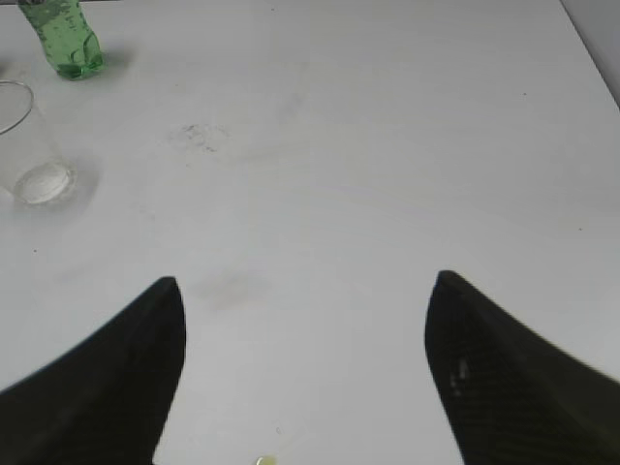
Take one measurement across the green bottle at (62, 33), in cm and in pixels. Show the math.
Actual size ≈ 5.2 cm
Edge pixels: (42, 43), (85, 22)
Apparent size = √((85 - 42)² + (43 - 22)²) = 48 px
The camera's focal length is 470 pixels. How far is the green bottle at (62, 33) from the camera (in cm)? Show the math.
Distance from the camera = focal length · actual size / apparent size = 470 · 5.2 / 48 = 50.9 cm
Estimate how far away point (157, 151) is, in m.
0.47
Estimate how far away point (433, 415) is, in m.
0.31
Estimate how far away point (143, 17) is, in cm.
62.9
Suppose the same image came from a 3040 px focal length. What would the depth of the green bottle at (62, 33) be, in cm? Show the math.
Distance from the camera = focal length · actual size / apparent size = 3040 · 5.2 / 48 = 329.3 cm
